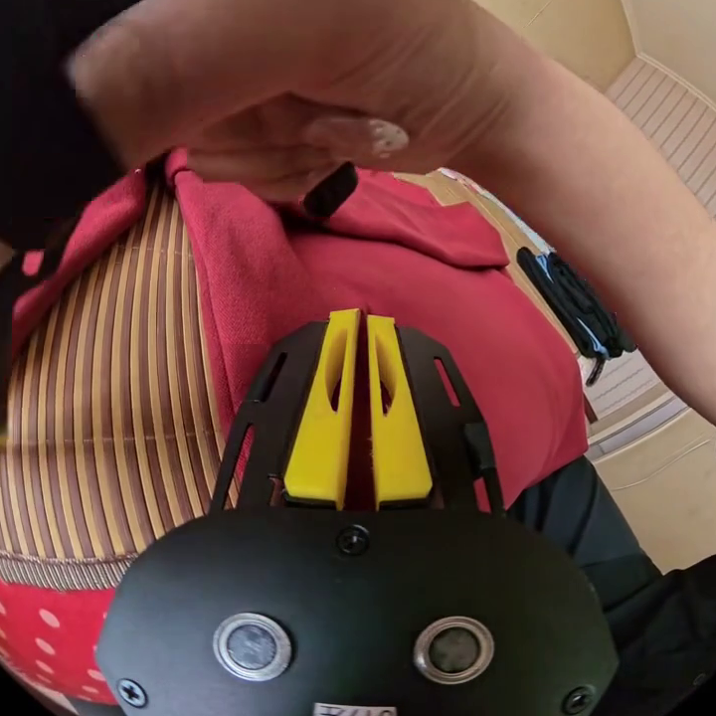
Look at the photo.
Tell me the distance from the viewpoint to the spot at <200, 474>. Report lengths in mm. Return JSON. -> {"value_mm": 105}
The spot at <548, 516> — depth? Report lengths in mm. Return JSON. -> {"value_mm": 346}
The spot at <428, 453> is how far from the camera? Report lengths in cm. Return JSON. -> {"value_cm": 7.3}
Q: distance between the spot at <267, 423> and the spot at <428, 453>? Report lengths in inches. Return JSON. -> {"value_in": 1.8}
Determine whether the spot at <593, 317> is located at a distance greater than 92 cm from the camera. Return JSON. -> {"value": false}
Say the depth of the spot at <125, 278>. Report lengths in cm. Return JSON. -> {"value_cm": 12.4}
